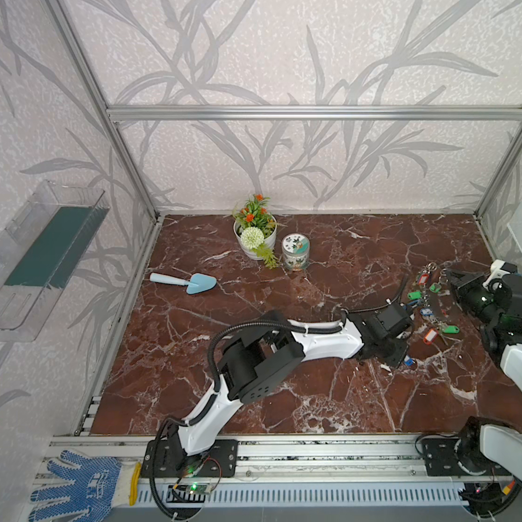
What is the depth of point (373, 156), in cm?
111.6
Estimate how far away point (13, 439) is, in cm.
68.2
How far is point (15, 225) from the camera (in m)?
0.683
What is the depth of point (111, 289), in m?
1.034
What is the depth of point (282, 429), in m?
0.792
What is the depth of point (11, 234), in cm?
67.3
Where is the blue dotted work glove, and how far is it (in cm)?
(97, 487), 70.5 cm
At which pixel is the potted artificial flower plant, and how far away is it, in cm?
(255, 225), 100.6 cm
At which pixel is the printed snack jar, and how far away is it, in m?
(295, 246), 1.034 m
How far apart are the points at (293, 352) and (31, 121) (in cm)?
73.8
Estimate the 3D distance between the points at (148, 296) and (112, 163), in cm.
41.8
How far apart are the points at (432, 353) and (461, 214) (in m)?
0.580
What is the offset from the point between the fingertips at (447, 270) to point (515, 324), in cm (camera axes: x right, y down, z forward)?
4.5, 8.7, -20.2
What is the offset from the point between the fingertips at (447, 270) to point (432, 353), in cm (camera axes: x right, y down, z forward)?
-1.6, 22.5, 5.4
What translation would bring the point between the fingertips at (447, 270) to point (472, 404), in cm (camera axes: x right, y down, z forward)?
4.7, 32.0, -3.0
